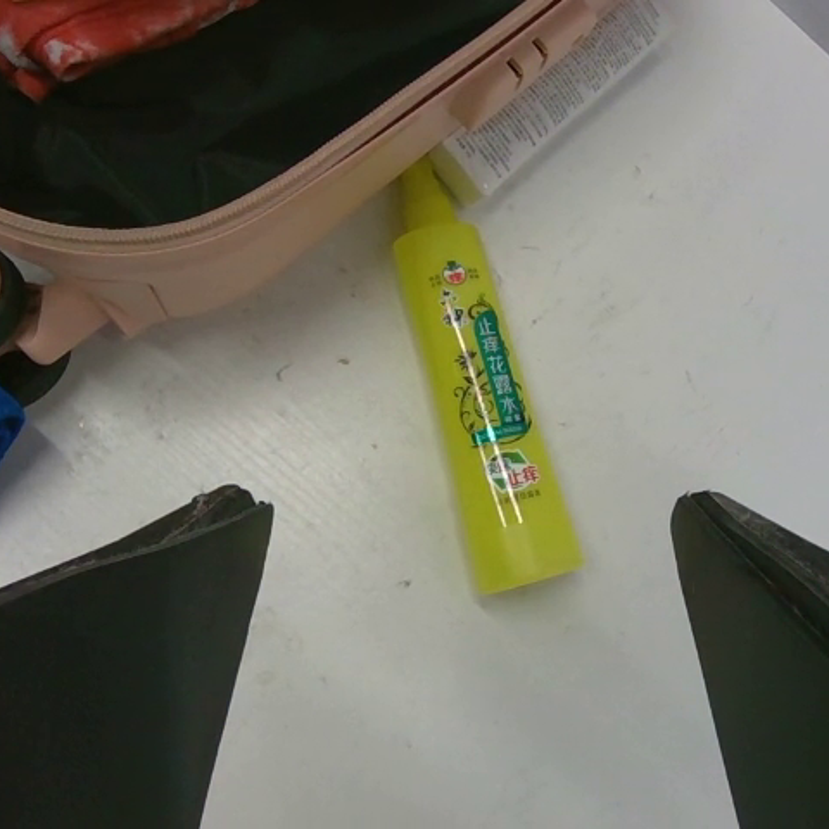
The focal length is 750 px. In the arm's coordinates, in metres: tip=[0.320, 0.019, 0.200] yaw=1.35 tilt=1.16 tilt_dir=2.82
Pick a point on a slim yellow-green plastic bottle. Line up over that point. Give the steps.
Slim yellow-green plastic bottle: pixel (506, 484)
Where the gripper would land: (375, 570)
Error right in the image ~ 0.051 m
Error up in the image ~ 0.034 m
Image right, in the arm's axes = (cos(yaw), sin(yaw)) = (cos(1.35), sin(1.35)) = (0.219, 0.976)
Image up, in the arm's axes = (-sin(yaw), cos(yaw)) = (-0.976, 0.219)
Move = error right * image right + error up * image up = 0.051 * (0.219, 0.976) + 0.034 * (-0.976, 0.219) = (-0.022, 0.057) m
Goal = tip + move = (0.320, 0.019) + (-0.022, 0.057) = (0.298, 0.076) m
Distance to move = sqrt((-0.022)**2 + 0.057**2) = 0.061 m
Lined up to begin with (within 0.02 m)? 0.061 >= 0.02, so no
